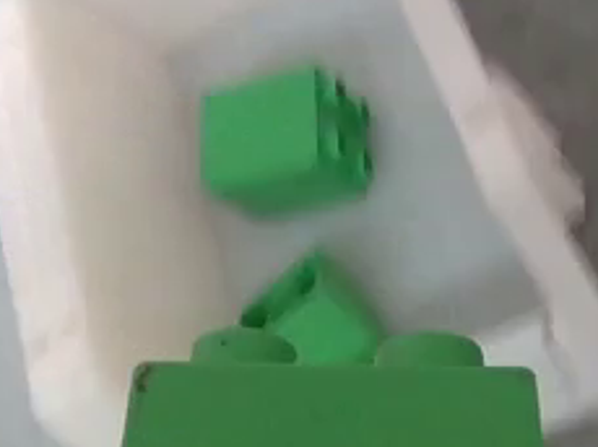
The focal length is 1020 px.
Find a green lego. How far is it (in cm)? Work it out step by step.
Position in the image: (287, 139)
Opposite edges: (202, 145), (368, 136)
Size in pixels = √((368 − 202)² + (145 − 136)²) = 166 px
Actual size ≈ 4.8 cm
Distance from the camera = focal length × actual size / size in pixels = 1020 × 4.8 / 166 = 29.5 cm
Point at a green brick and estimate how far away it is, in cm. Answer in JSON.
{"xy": [315, 307], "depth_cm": 26.5}
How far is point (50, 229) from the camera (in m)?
0.255
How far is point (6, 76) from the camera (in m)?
0.278
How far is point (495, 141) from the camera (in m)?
0.208
